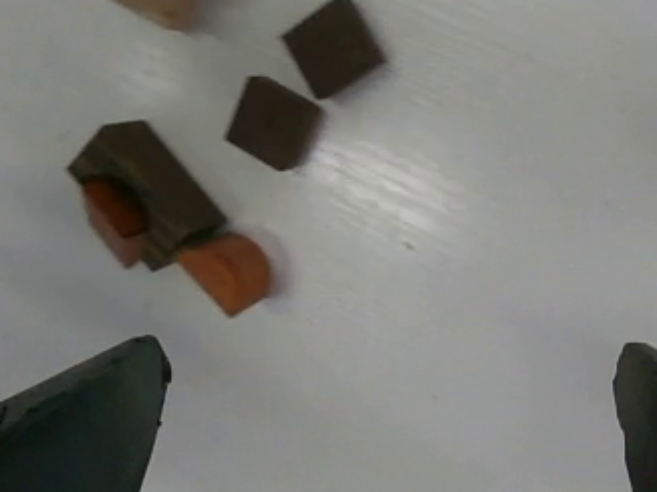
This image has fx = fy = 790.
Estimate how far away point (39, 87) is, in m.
0.37
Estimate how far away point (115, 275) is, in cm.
38.4
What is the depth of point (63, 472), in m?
0.11
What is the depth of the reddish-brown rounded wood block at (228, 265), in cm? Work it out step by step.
Physical span ≈ 3.3 cm
Edges: (208, 242), (259, 299)
Span in pixels = √((259 − 208)² + (299 − 242)²) = 76 px
Depth = focal length × physical span ÷ span in pixels = 790 × 3.3 ÷ 76 = 34.3 cm
